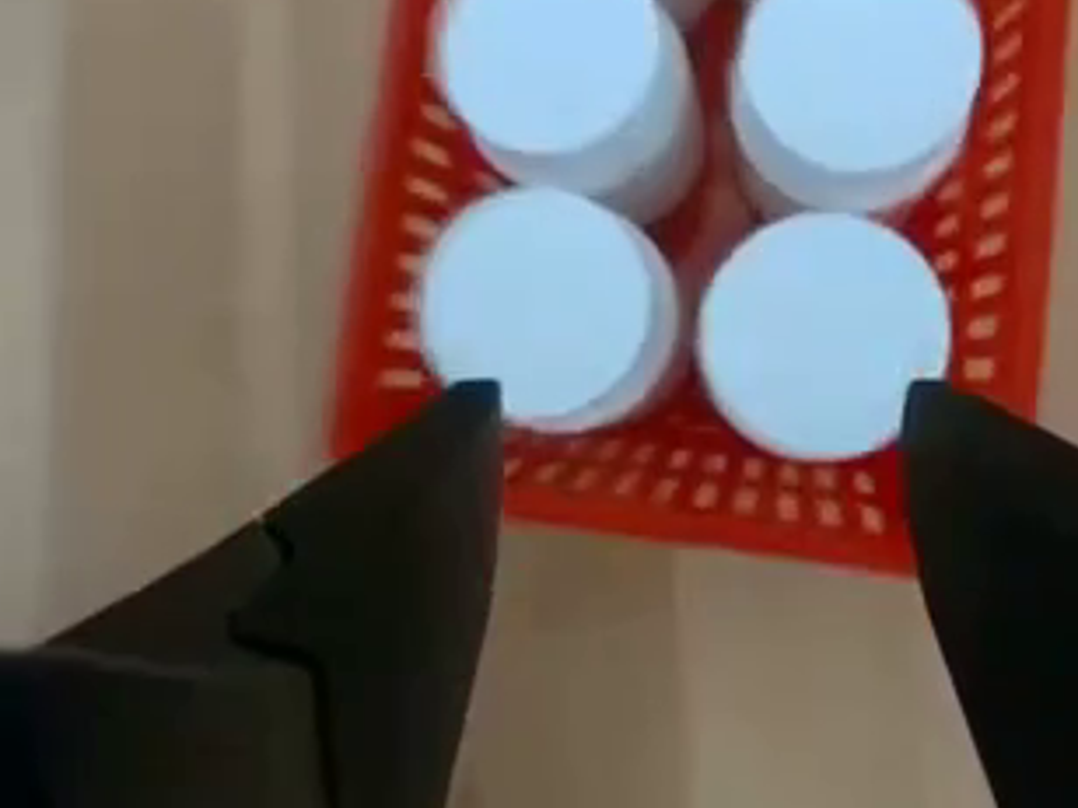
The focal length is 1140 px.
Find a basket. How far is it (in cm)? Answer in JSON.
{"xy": [652, 480], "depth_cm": 18.9}
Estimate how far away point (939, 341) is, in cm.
16.1
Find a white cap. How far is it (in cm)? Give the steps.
Position in the image: (824, 330)
Edges: (743, 435), (896, 235)
Size in the image = √((896 − 743)² + (435 − 235)²) = 252 px
Actual size ≈ 3.6 cm
Depth = focal length × actual size ÷ size in the image = 1140 × 3.6 ÷ 252 = 16.3 cm
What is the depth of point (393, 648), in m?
0.065
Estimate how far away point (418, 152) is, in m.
0.194
